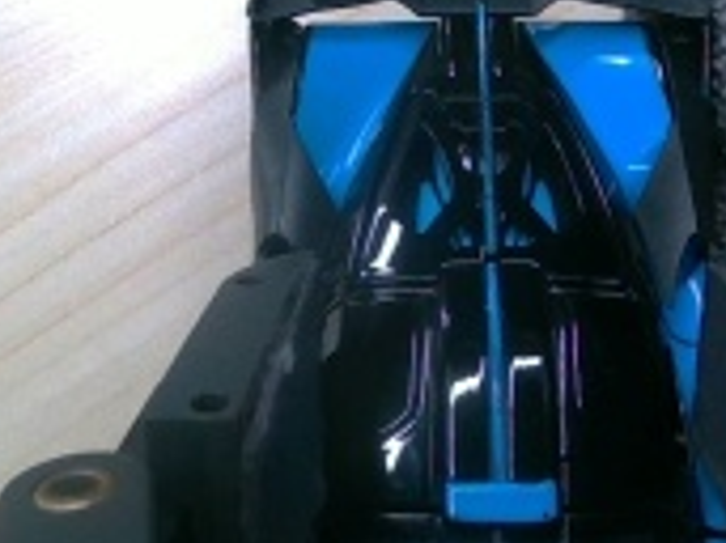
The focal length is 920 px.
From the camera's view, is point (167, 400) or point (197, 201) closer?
point (167, 400)

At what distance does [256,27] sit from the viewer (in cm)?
12.8

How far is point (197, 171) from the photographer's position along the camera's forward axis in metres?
0.165

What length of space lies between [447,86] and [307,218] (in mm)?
26

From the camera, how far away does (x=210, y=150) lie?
6.56 inches

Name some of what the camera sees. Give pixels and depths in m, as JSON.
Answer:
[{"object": "car", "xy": [490, 226], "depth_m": 0.101}]

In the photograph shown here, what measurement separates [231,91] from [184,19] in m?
0.023

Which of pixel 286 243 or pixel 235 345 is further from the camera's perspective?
pixel 286 243

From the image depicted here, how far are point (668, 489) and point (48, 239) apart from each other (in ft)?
0.369

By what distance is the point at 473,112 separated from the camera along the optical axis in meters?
0.113

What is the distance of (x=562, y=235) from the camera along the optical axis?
100 millimetres

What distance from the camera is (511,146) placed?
10.9 centimetres

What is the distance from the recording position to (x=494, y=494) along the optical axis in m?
0.085

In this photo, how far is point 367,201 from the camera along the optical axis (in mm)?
106

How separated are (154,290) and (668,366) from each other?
3.46 inches

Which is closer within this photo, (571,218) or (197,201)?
(571,218)

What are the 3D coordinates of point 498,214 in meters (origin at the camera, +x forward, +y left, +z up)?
(0.102, -0.015, 0.006)

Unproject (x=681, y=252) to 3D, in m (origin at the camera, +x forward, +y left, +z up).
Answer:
(0.100, -0.035, 0.002)
